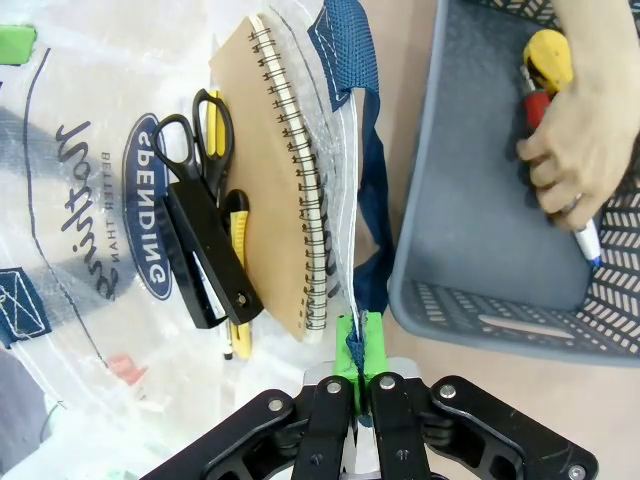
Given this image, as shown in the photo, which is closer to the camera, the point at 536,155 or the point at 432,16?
the point at 536,155

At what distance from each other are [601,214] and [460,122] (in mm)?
195

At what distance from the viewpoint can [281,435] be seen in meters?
0.099

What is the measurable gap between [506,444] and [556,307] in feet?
1.102

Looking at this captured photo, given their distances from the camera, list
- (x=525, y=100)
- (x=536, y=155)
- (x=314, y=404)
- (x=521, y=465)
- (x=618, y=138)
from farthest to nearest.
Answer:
(x=525, y=100)
(x=536, y=155)
(x=618, y=138)
(x=314, y=404)
(x=521, y=465)

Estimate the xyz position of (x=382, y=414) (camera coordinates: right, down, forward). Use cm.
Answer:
(1.7, 4.7, 9.3)

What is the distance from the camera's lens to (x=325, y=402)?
4.02 inches

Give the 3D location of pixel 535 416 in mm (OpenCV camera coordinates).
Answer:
(259, 204, 350)

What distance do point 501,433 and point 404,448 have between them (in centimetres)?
2.9

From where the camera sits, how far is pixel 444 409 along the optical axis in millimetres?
96

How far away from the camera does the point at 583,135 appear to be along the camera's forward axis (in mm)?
222

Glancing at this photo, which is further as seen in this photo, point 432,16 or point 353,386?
point 432,16

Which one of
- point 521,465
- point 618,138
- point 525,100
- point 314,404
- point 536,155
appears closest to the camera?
point 521,465

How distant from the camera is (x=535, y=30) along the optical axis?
0.314 meters

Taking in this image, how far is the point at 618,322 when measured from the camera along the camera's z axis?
0.838 ft

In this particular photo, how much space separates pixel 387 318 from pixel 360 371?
235 millimetres

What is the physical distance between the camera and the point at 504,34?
0.319 meters

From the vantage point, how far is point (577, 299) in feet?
1.104

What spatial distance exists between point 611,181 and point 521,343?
0.158 m

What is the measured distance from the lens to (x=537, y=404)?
13.72 inches

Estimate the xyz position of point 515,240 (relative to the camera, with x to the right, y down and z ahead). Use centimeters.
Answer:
(20.1, -0.7, 33.7)

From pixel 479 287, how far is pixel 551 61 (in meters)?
0.245
